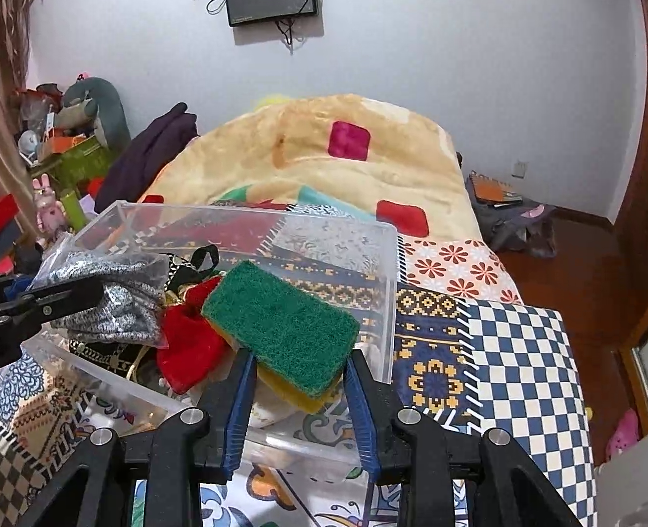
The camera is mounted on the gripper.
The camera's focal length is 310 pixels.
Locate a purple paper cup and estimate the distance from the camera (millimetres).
No purple paper cup visible
What distance separates point (x=158, y=71) from the camera?
1216 mm
When you look at this picture and think about how far things are from the camera, which would you say is nearer, point (x=550, y=302) or point (x=359, y=202)?
Point (x=359, y=202)
Does this frame include the bed? Yes or no?
Yes
